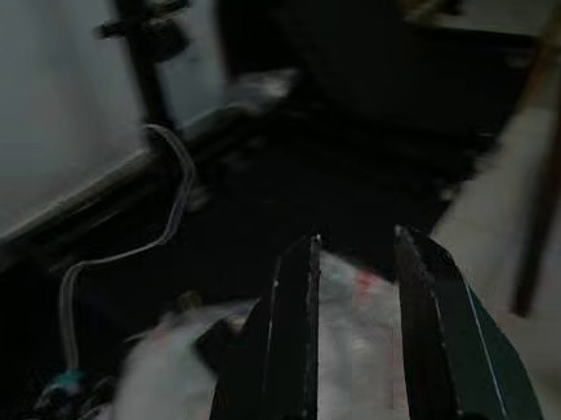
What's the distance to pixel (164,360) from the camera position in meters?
0.877 m.
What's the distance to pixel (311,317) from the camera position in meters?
0.082 m.
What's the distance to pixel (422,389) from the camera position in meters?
0.083 m.
